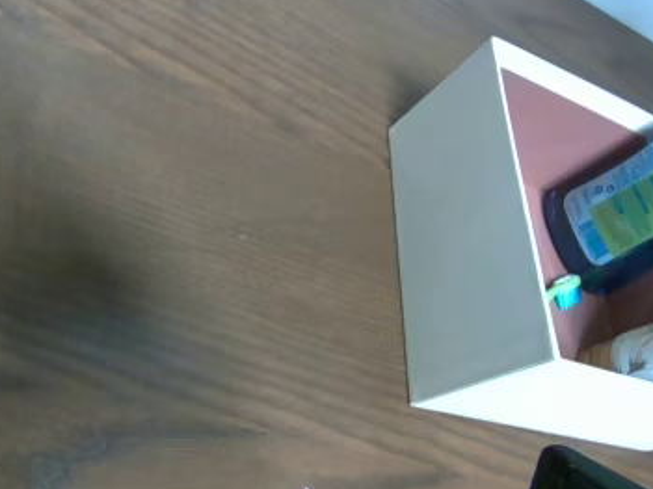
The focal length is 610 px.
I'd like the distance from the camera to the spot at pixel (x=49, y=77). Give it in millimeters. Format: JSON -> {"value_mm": 291}
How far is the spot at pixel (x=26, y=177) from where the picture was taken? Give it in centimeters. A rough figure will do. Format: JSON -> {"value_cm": 26}
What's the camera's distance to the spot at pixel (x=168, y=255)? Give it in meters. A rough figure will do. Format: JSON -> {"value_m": 0.29}
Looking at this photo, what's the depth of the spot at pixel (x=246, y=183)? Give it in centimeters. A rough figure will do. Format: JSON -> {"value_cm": 33}
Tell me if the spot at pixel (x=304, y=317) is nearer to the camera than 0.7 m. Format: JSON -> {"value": true}
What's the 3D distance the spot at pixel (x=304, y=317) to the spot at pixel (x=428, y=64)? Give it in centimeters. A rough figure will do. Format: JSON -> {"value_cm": 26}
